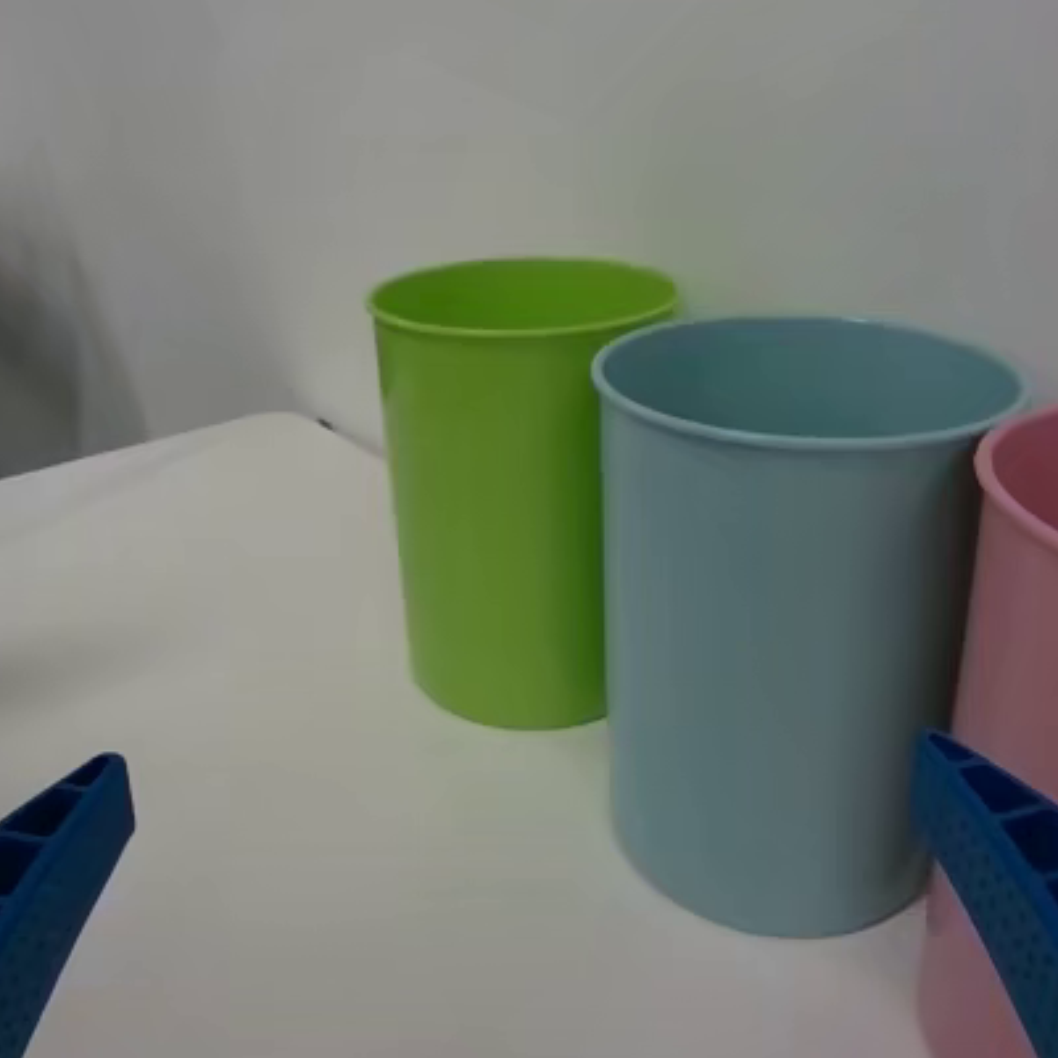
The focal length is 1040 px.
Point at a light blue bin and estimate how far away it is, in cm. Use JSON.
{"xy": [787, 563], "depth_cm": 35.2}
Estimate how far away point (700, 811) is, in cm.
41.6
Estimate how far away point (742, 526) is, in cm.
35.3
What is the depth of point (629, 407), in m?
0.371
